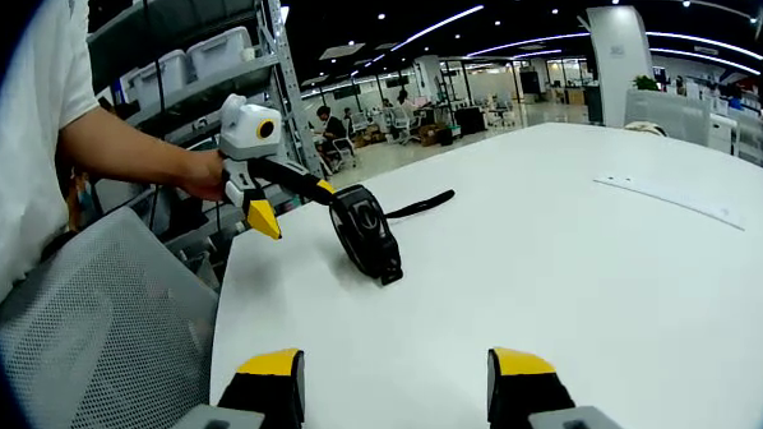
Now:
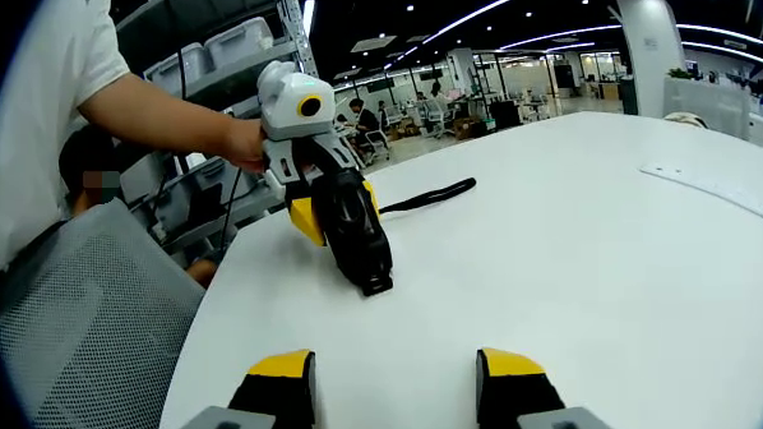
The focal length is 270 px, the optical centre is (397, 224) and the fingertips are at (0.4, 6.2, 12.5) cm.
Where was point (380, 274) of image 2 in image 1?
[393, 267]
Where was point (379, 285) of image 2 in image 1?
[391, 278]
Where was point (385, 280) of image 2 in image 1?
[398, 271]
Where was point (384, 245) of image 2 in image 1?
[394, 246]
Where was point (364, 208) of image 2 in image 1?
[379, 218]
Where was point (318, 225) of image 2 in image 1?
[339, 231]
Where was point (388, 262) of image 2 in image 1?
[397, 258]
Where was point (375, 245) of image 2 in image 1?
[387, 246]
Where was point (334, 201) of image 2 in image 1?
[357, 212]
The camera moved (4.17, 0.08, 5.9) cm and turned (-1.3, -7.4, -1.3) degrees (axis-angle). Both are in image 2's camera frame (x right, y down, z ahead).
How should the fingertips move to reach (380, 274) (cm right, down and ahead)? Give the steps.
Match in image 1: (393, 267)
Lens distortion: small
Corrected for the turn = (393, 267) rotated by (1.3, 7.4, 1.3) degrees = (427, 261)
Disparity in x = 427 - 380 = 47 px
Pixels from centre = 427 - 397 = 30 px
Depth = (focal length · move right - pixels from centre · move ahead) / disparity = (270 · 4.17 - 30 · 5.9) / 47 = (1125.9 - 177) / 47 = 948.9 / 47 = 20.2 cm
Right of the camera = (x - centre x) · depth / focal length = (380 - 397) · 20.2 / 270 = -1.3 cm
Down from the camera = (y - centre y) · depth / focal length = (274 - 224) · 20.2 / 270 = 3.7 cm
Offset = (right, down, depth) - fingertips = (-1.3, 3.7, 20.2) - (0.4, 6.2, 12.5) = (-1.7, -2.5, 7.7) cm
Between the fingers? no
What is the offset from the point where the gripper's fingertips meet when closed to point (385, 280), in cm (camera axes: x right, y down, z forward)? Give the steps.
Match in image 1: (398, 271)
Lens distortion: small
Corrected for the turn = (398, 271) rotated by (1.3, 7.4, 1.3) degrees = (432, 265)
Disparity in x = 432 - 385 = 47 px
Pixels from centre = 432 - 397 = 35 px
Depth = (focal length · move right - pixels from centre · move ahead) / disparity = (270 · 4.17 - 35 · 5.9) / 47 = (1125.9 - 206.5) / 47 = 919.4 / 47 = 19.6 cm
Right of the camera = (x - centre x) · depth / focal length = (385 - 397) · 19.6 / 270 = -0.9 cm
Down from the camera = (y - centre y) · depth / focal length = (280 - 224) · 19.6 / 270 = 4.1 cm
Offset = (right, down, depth) - fingertips = (-0.9, 4.1, 19.6) - (0.4, 6.2, 12.5) = (-1.3, -2.1, 7.1) cm
Between the fingers? no
